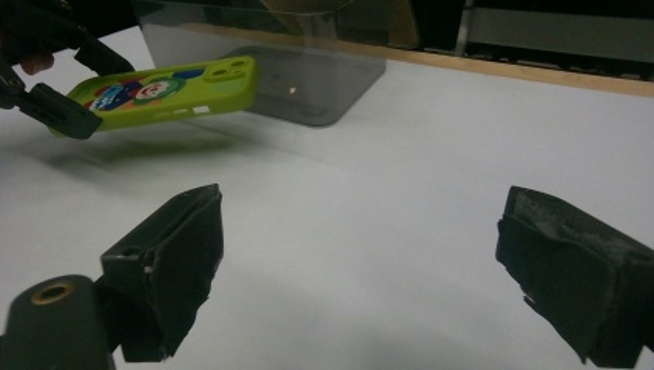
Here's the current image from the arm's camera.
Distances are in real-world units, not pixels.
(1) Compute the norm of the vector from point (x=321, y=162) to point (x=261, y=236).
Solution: about 8.5 cm
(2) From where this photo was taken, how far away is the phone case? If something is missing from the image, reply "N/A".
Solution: about 25.1 cm
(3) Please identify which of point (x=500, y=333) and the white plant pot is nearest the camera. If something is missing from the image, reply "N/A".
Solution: N/A
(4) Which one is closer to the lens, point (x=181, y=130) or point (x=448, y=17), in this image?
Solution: point (x=181, y=130)
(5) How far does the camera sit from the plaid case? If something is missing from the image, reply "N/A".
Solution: N/A
